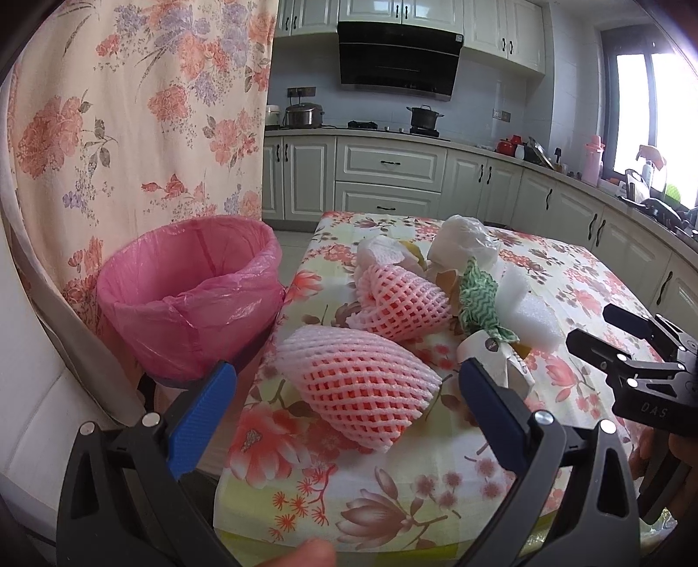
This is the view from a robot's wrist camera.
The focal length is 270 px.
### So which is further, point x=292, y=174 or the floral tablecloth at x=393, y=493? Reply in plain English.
Point x=292, y=174.

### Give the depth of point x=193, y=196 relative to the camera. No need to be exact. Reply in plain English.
Point x=193, y=196 sits about 428 millimeters away.

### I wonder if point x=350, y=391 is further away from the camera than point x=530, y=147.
no

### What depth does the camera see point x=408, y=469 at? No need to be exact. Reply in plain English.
Looks like 167 millimeters.

